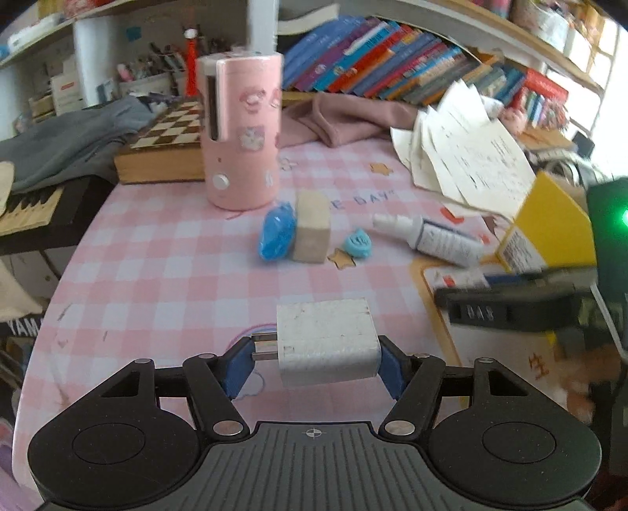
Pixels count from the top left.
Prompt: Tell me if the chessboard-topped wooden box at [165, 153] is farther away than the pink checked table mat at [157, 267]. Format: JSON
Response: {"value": true}

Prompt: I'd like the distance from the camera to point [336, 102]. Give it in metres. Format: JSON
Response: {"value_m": 0.453}

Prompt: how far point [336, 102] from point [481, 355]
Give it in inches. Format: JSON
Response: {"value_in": 17.8}

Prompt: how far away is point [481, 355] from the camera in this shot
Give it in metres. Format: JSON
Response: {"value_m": 0.211}

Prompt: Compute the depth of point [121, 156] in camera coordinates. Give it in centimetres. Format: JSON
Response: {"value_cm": 30.1}

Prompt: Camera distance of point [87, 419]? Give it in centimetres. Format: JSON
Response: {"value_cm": 5.1}

